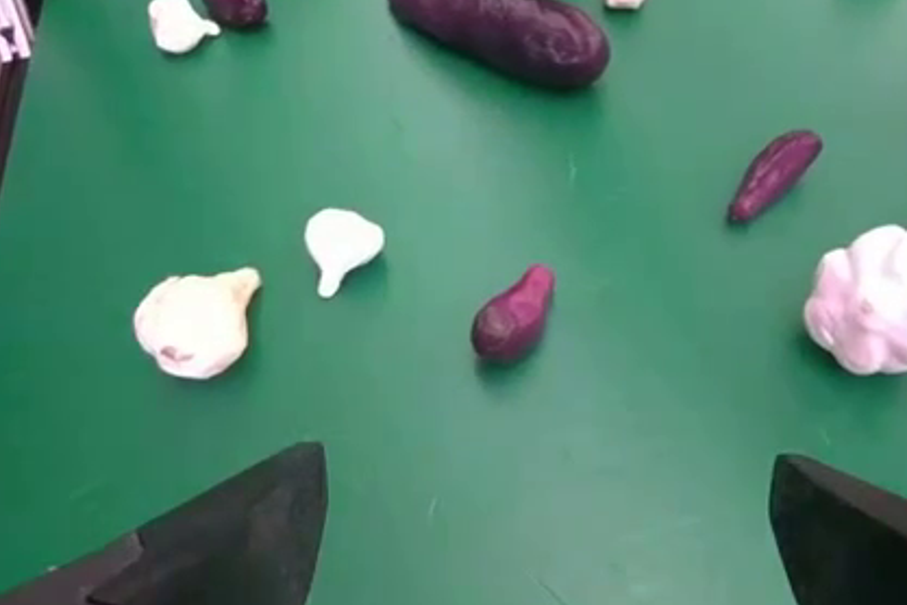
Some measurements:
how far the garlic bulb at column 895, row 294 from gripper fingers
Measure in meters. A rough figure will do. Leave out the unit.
0.21
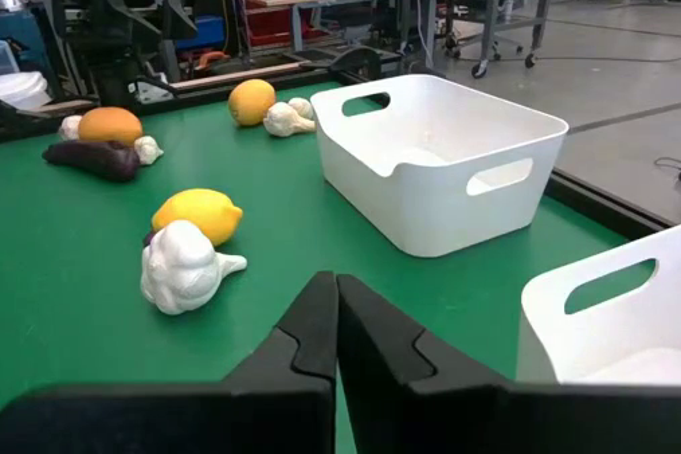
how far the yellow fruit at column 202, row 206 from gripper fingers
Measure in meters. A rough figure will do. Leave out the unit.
0.24
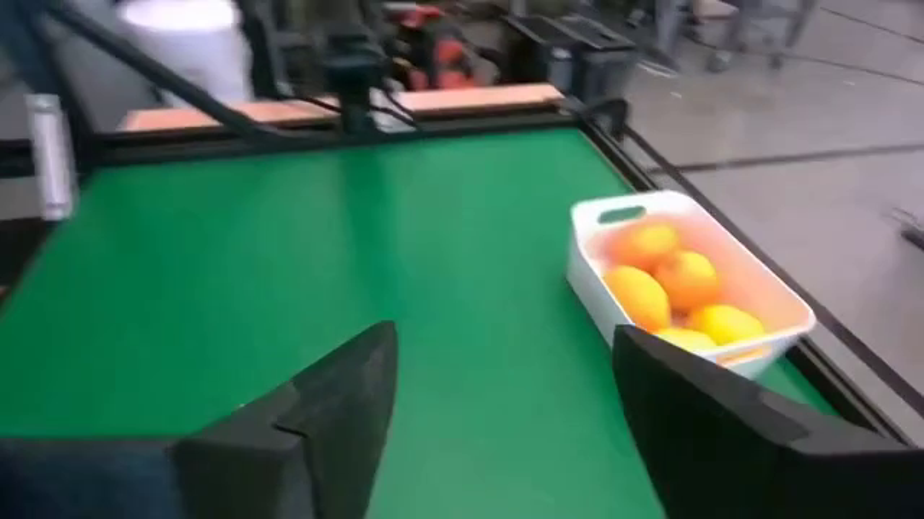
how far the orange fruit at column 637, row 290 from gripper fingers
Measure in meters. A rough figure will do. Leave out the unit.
0.34
